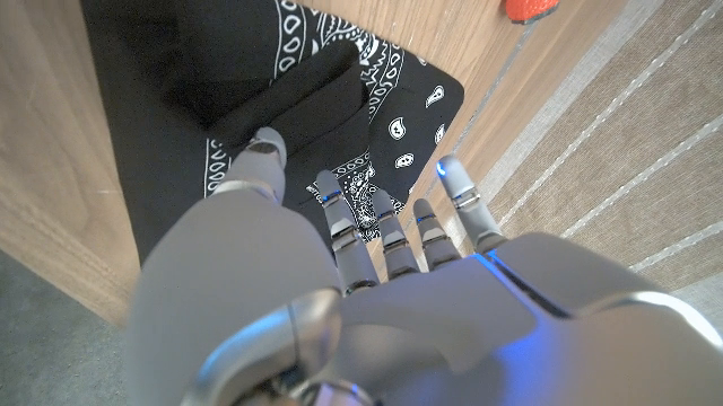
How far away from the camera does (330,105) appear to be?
18.3cm

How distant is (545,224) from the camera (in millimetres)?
596

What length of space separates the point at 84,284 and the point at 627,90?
75.1 centimetres

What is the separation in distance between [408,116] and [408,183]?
85mm

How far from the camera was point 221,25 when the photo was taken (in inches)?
4.74

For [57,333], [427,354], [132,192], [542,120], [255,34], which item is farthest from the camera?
[57,333]

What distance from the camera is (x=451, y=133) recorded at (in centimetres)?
37.3

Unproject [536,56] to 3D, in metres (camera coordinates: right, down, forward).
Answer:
(0.255, -0.199, 0.355)

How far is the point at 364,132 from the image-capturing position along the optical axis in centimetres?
22.0

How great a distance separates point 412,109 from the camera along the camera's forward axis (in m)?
0.237

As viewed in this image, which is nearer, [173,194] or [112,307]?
[173,194]

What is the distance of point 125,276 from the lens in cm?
21.0

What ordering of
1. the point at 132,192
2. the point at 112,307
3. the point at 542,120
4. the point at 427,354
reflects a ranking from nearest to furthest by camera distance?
the point at 427,354 → the point at 132,192 → the point at 112,307 → the point at 542,120

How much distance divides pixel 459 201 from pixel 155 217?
0.660 feet

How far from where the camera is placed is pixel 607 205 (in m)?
0.493

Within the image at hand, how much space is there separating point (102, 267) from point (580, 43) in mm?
665

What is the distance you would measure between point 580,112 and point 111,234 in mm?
706

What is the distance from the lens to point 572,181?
52.8cm

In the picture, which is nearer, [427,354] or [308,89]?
[427,354]

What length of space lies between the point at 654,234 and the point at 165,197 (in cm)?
72.1

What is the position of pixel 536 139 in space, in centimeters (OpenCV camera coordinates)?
(40.1, -14.5, 55.9)

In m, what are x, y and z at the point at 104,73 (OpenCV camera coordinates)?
(-0.113, -0.056, 0.113)
